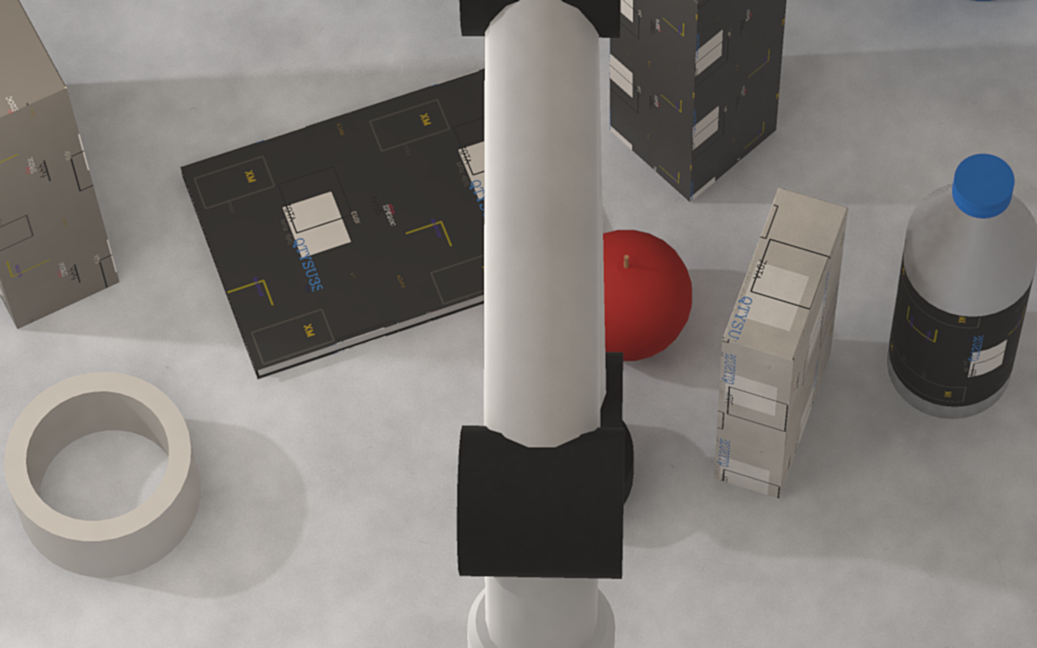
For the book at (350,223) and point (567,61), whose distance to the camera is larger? The book at (350,223)
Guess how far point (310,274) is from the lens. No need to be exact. 1.9 m
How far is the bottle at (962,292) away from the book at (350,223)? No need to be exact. 0.4 m
